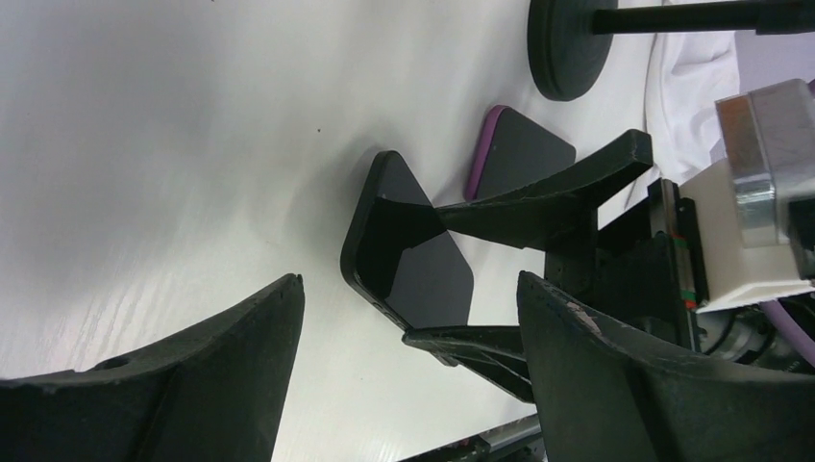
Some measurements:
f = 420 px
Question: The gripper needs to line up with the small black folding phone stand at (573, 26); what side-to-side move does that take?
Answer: right 4.5 in

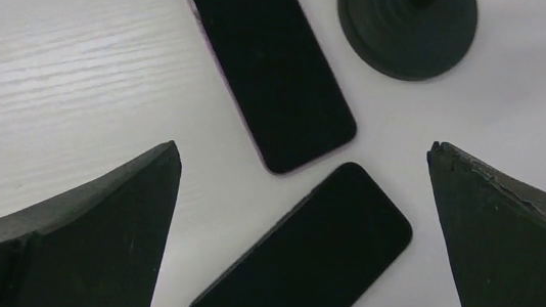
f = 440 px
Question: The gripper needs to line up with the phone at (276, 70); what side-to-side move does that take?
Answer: left 0.8 in

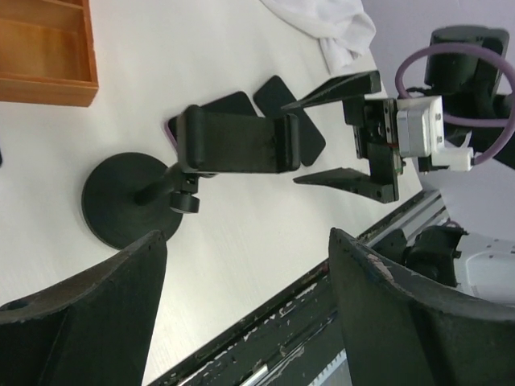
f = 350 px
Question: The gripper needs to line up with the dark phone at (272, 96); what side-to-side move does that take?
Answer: right 1.5 in

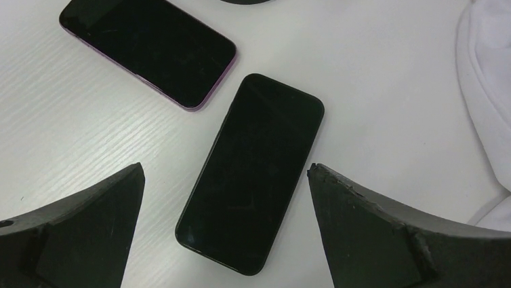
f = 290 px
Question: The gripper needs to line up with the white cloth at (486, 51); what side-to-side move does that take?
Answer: right 8.4 in

